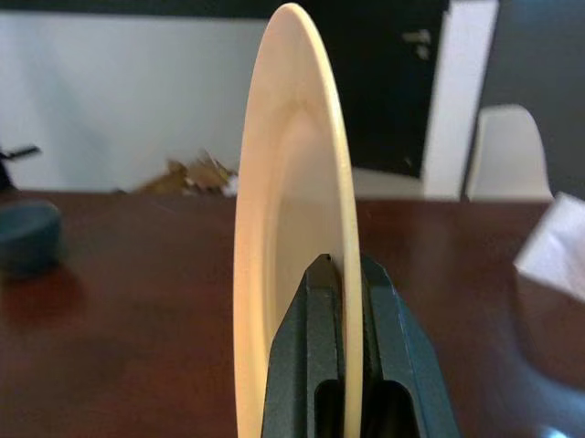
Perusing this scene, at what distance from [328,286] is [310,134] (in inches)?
2.74

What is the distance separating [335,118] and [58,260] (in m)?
0.474

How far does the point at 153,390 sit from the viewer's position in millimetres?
278

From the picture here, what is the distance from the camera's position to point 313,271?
8.9 centimetres

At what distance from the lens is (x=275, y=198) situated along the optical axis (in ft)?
0.630

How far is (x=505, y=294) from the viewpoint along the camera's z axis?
0.369 meters

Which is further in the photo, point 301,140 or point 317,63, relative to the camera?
point 301,140

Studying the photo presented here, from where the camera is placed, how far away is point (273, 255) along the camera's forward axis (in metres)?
0.201

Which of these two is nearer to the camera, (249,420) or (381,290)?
(381,290)

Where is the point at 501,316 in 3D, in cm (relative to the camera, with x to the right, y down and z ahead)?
(19.7, 9.9, 34.2)

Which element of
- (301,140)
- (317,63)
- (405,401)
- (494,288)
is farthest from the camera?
(494,288)

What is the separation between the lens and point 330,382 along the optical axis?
0.063 meters

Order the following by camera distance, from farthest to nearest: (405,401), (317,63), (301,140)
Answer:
(301,140) > (317,63) > (405,401)

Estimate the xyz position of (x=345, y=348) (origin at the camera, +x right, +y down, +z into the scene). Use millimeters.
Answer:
(11, 26, 70)

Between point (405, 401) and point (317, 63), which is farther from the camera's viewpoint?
point (317, 63)

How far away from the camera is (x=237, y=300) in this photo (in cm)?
21.1

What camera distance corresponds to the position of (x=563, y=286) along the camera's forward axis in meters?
0.377

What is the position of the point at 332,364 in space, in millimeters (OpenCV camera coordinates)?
(7, 27, 65)

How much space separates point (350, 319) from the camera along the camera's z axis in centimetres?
7.0

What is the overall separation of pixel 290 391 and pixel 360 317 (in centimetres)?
1.9

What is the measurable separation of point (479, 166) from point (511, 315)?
76.7 centimetres

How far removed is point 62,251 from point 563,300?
565 millimetres
